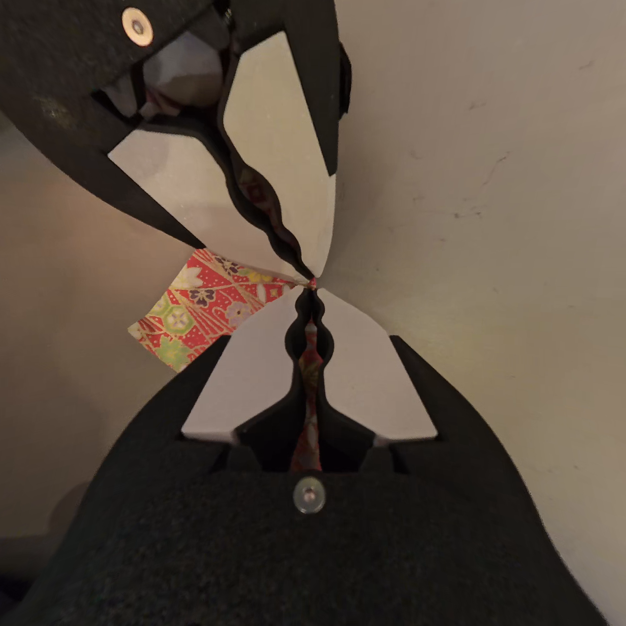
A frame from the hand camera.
Q: Between the surface at (260,227) and the surface at (612,549), which is further from where the shot was taken?
A: The surface at (612,549).
Q: In the actual world, the surface at (260,227) is how far from the surface at (571,170)?
A: 0.161 m.
Q: I'd like the distance from the camera to the surface at (492,5).
A: 0.135 m.
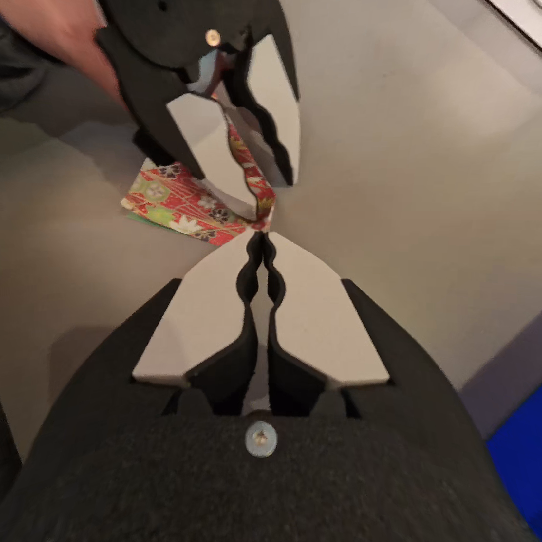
Q: Between the surface at (313,283) and the surface at (365,47), which is further from where the shot was taken?
A: The surface at (365,47).
Q: In the actual world, the surface at (64,119) is how far from the surface at (409,124)?
A: 0.295 m.
Q: I'd like the distance from the camera to the surface at (409,124).
A: 0.235 m.
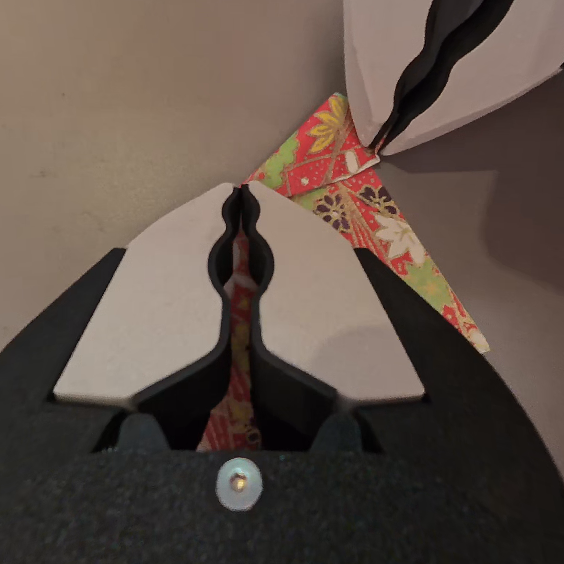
Q: Between the surface at (537,241) and the surface at (358,260), which is further from where the shot was taken?
A: The surface at (537,241).
Q: In the actual world, the surface at (36,211) is how far from the surface at (506,167)?
A: 0.180 m.
Q: I'd like the distance from the camera to the surface at (251,195).
A: 0.112 m.
